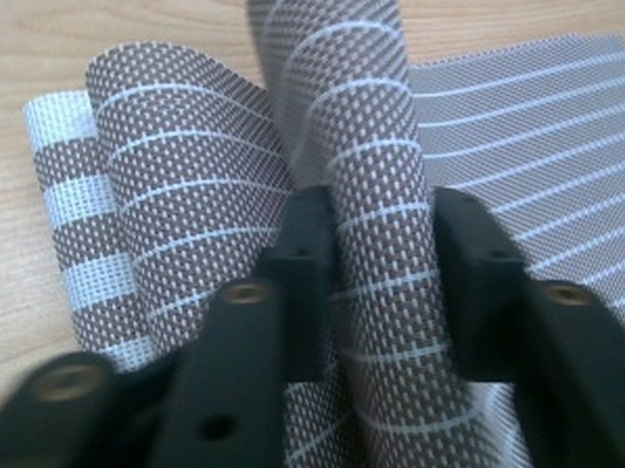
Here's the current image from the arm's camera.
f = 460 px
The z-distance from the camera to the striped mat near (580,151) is 19 cm.
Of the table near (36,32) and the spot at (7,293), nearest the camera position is the spot at (7,293).
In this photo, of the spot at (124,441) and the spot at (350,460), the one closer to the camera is the spot at (124,441).
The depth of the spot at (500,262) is 7 cm.
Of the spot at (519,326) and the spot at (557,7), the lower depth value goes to the spot at (519,326).
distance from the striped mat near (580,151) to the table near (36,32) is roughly 22 cm
